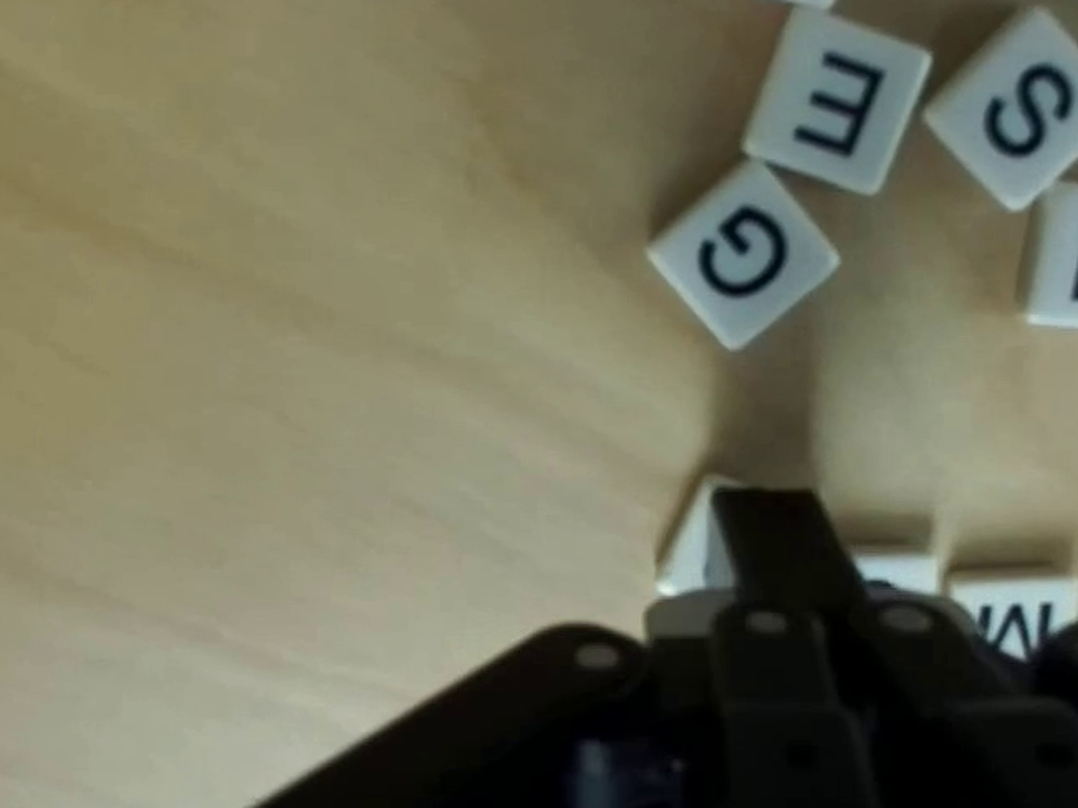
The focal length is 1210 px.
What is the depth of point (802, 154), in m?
0.153
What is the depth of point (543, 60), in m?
0.151
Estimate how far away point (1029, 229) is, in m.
0.160
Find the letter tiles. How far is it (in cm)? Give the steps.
Pixel: (840, 100)
Opposite edges: (812, 177), (864, 27)
Apparent size = √((864 − 812)² + (177 − 27)²) = 159 px
Real size ≈ 1.9 cm
Distance = focal length × real size / apparent size = 1210 × 1.9 / 159 = 14.5 cm
